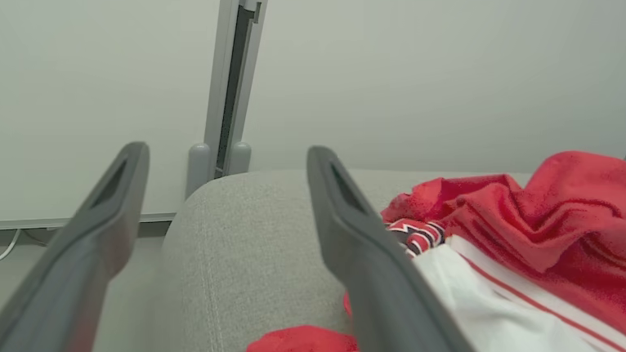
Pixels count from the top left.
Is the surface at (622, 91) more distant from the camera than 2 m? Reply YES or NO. NO
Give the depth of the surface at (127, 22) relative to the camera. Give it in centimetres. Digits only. 53.2
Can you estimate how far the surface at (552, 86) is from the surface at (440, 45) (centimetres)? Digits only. 34.0
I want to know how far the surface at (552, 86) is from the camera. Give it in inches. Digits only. 37.8
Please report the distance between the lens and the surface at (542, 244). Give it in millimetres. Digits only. 264
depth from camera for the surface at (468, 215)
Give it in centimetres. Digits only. 28.2
